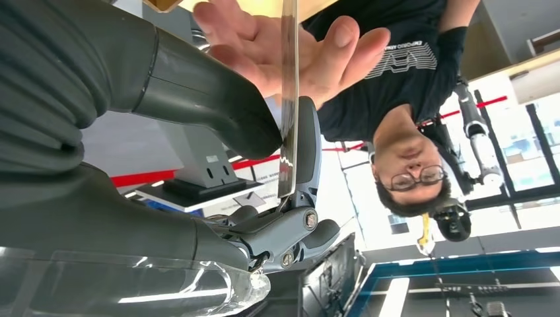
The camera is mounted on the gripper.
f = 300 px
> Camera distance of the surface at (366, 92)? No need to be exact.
That's 0.81 m.
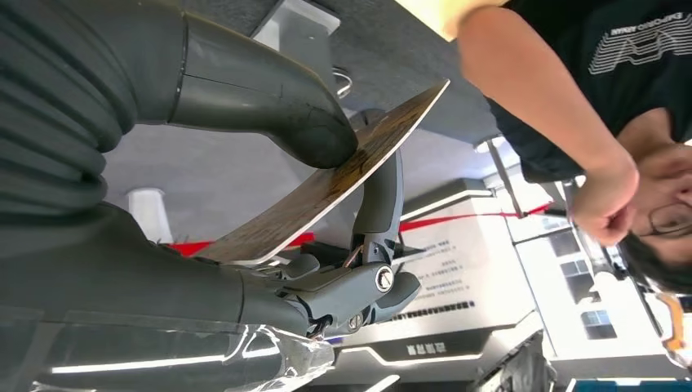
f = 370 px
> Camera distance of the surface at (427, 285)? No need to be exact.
That's 5.84 m.
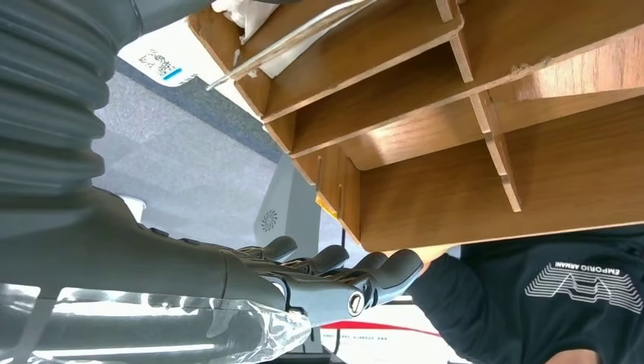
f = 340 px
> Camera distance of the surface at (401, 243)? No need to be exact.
That's 0.20 m.
